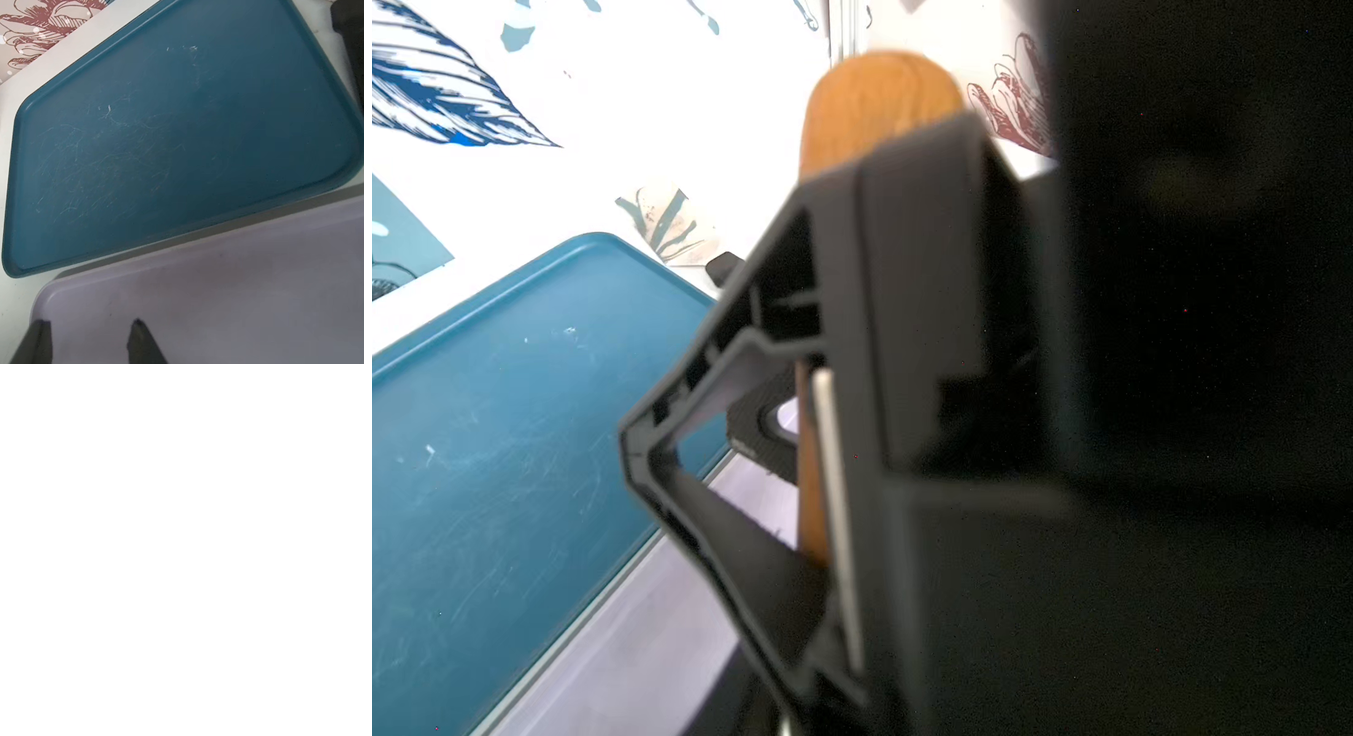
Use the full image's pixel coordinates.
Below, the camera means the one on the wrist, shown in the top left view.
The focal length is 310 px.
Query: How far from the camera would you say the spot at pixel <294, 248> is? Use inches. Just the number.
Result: 9.9
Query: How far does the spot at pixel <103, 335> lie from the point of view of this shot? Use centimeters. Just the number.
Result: 27.9
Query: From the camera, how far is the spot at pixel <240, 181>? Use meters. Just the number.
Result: 0.278
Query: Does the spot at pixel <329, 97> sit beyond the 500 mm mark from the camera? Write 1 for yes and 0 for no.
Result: 0
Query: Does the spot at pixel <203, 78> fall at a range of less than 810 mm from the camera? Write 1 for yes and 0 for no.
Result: 1
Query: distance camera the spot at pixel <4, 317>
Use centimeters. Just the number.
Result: 33.4
